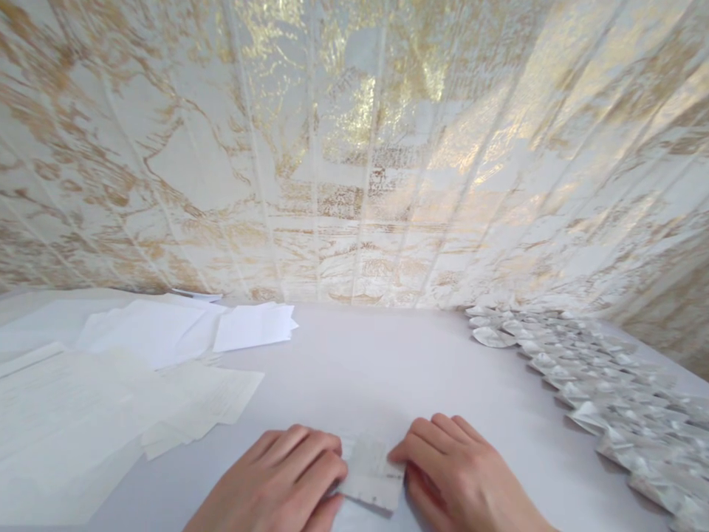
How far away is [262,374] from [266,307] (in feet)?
0.518

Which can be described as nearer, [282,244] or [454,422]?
[454,422]

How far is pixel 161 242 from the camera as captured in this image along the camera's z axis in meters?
0.373

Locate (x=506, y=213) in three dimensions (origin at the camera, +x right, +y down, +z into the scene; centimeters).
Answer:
(22.8, -10.4, 33.1)

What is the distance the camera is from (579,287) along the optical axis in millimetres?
455

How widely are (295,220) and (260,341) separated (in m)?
0.249

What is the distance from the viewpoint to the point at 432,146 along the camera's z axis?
25.8 centimetres

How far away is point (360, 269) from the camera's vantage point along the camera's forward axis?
40.3 centimetres

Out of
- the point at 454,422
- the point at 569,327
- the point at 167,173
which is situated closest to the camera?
the point at 454,422

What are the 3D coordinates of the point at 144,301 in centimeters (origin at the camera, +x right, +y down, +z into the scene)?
(-34.8, 7.9, 41.7)

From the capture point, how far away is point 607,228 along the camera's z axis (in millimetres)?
366

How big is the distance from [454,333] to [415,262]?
0.198m

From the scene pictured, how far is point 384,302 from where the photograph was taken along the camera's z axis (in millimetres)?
474

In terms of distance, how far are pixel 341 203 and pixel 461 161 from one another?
160mm

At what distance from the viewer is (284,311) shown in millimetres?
437

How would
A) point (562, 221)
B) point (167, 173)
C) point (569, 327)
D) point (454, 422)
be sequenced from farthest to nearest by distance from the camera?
point (569, 327) → point (562, 221) → point (167, 173) → point (454, 422)

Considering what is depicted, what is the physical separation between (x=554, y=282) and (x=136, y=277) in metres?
0.792

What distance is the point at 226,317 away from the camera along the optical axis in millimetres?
407

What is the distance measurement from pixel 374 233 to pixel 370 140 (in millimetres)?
147

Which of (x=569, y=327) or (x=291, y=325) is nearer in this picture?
(x=291, y=325)

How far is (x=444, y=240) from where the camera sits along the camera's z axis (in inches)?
14.20

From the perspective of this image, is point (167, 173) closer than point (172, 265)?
Yes

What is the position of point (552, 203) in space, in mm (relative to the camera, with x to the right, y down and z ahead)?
(291, -122, 320)
